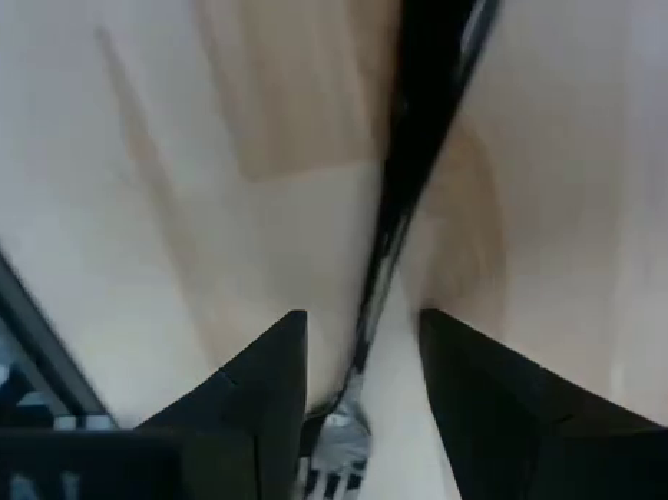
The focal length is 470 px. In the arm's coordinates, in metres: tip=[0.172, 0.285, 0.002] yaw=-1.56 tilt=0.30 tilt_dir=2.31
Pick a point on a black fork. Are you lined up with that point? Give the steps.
Black fork: pixel (374, 310)
Going straight down, the gripper lands at: (379, 328)
Error right in the picture: about -0.001 m
Error up in the picture: about 0.005 m
Picture right, in the arm's axes = (cos(yaw), sin(yaw)) = (cos(-1.56), sin(-1.56)) = (0.011, -1.000)
Picture up, in the arm's axes = (-sin(yaw), cos(yaw)) = (1.000, 0.011)
Move = error right * picture right + error up * picture up = -0.001 * (0.011, -1.000) + 0.005 * (1.000, 0.011) = (0.005, 0.001) m
Goal = tip + move = (0.172, 0.285) + (0.005, 0.001) = (0.177, 0.286) m
Distance to move = sqrt(0.005^2 + 0.001^2) = 0.005 m
Lined up (within 0.02 m)? 0.005 < 0.02, so yes
